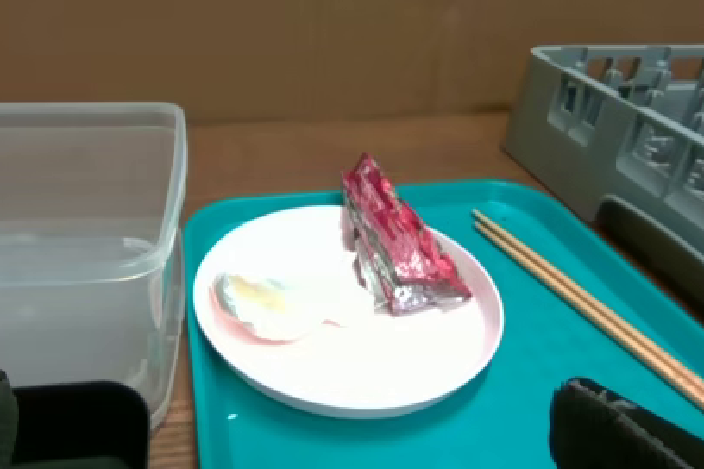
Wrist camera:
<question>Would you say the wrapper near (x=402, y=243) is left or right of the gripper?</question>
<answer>right</answer>
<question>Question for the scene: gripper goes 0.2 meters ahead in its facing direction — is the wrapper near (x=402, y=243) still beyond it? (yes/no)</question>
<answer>Yes.</answer>
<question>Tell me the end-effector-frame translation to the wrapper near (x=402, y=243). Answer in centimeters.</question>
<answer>7.5 to the right / 11.0 down / 24.1 forward</answer>
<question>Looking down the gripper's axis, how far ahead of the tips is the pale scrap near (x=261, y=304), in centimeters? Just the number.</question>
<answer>17.2</answer>
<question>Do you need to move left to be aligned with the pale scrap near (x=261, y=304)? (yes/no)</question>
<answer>Yes.</answer>
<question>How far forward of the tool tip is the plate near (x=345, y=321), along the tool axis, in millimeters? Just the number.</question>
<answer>206</answer>
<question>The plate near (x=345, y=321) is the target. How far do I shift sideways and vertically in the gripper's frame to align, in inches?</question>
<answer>1.4 to the right / 5.7 down</answer>
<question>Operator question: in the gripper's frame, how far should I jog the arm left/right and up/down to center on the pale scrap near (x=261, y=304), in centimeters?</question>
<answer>1.3 to the left / 10.7 down</answer>
